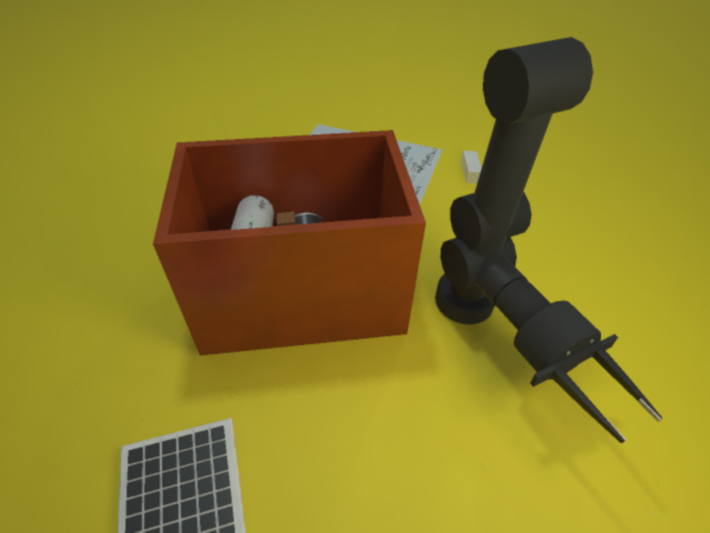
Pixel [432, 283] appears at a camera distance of thirty inches.
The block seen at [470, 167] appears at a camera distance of thirty-seven inches.
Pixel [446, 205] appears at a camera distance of thirty-five inches.
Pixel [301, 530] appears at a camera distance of twenty inches.
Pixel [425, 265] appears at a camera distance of thirty-one inches.
